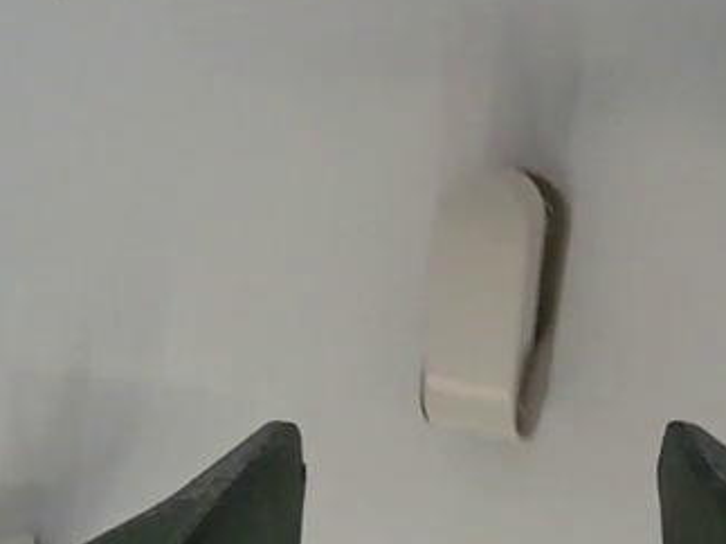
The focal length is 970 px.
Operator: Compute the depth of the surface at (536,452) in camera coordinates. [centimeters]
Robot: 24.8 cm.
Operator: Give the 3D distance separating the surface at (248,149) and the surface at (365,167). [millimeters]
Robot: Somewhere around 35 mm.
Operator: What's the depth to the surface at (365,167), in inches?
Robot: 10.4 in or so.
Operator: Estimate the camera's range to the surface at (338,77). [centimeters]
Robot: About 26.6 cm.
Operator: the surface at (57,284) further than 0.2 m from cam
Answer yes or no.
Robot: yes
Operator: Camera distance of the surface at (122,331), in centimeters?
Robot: Its depth is about 29.1 cm.
